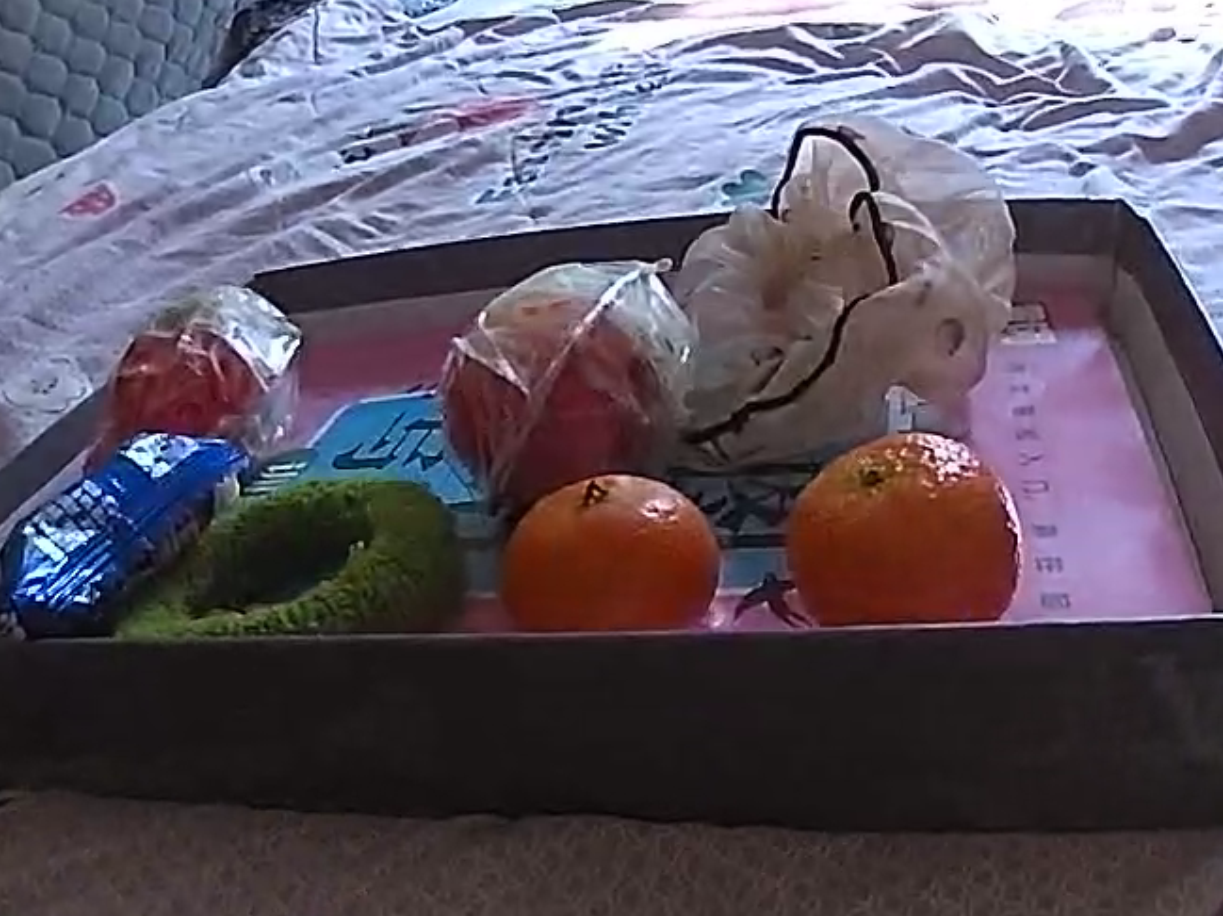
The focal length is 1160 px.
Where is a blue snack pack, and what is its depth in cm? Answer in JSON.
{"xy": [83, 551], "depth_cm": 19.8}
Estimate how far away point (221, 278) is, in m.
0.436
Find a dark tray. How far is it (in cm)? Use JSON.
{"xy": [1171, 720], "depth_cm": 15.7}
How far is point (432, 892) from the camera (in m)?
0.171
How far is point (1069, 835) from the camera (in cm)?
17.1
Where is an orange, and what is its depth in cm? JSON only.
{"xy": [899, 534], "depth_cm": 18.1}
